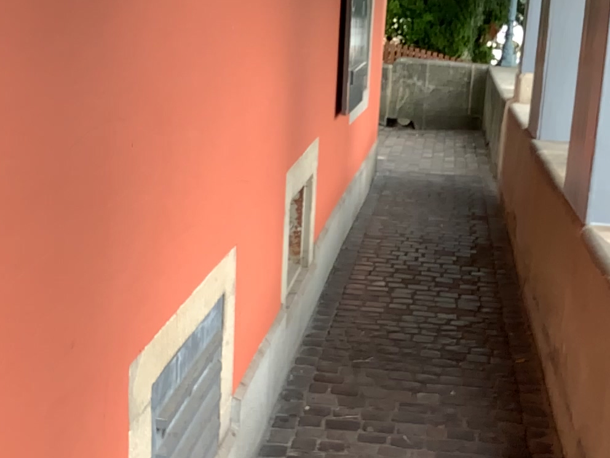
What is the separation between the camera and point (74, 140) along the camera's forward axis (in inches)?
54.6

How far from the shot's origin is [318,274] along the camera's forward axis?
4950 millimetres

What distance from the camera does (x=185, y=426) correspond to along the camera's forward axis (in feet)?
7.22

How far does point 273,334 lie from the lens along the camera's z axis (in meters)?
3.80

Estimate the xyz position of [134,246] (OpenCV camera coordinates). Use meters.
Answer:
(-0.29, 0.03, 1.71)

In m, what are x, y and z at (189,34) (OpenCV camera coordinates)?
(-0.22, -0.38, 1.95)

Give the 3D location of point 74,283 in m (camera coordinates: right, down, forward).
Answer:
(-0.33, 0.08, 1.43)

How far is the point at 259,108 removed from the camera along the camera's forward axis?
288 cm

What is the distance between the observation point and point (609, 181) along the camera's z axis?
320 cm

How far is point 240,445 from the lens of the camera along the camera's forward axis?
3.00 meters

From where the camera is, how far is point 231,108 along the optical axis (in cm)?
245

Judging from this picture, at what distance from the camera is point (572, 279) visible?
3.15m
